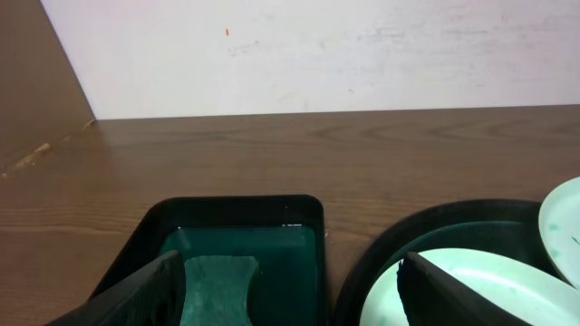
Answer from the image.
**Question:** Which way must the camera pan, right or left, for the top plate at (x=560, y=206) to leave the frame without ever passing the middle?
**Answer:** left

**Question:** Would a small move of the gripper to the camera's right take it farther from the green sponge at (x=220, y=275)?
**Answer:** yes

**Question:** If I crop the image to keep only what lies left of the gripper, will the green sponge at (x=220, y=275) still be in the crop?
**Answer:** yes

